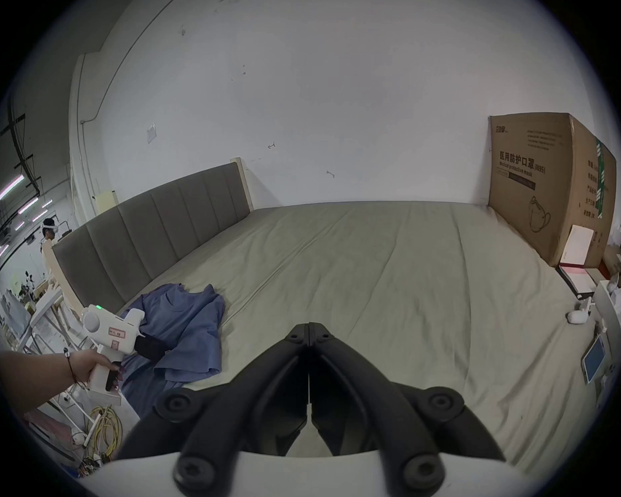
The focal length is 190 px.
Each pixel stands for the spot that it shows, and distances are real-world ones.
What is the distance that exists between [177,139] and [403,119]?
1.706 m

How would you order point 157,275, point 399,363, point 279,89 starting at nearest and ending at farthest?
point 399,363 < point 157,275 < point 279,89

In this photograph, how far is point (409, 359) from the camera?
24.5 cm

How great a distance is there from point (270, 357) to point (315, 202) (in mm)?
1106

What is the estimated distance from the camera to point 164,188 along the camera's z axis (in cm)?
66.5

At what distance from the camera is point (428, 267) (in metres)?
0.429

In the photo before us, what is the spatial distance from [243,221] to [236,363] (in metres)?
0.889

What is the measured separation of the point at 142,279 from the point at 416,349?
93.4 cm

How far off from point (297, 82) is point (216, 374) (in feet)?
4.106

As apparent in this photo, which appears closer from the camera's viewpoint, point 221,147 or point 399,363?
point 399,363

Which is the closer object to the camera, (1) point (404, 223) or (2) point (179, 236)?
(1) point (404, 223)

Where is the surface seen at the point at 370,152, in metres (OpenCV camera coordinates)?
(0.312, -0.500, 0.875)

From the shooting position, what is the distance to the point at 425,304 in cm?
33.5

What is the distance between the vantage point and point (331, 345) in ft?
0.276

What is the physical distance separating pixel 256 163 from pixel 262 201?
264 mm

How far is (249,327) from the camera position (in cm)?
36.6

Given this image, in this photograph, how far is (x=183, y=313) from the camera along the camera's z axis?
415mm

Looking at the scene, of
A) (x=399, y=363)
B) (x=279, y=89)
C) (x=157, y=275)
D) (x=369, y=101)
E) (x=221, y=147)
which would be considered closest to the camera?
(x=399, y=363)

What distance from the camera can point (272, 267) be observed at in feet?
1.830

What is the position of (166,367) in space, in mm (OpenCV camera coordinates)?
(-292, 244, 262)

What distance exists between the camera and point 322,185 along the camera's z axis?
41.67 inches

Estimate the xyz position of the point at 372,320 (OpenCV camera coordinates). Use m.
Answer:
(0.119, 0.137, 0.335)
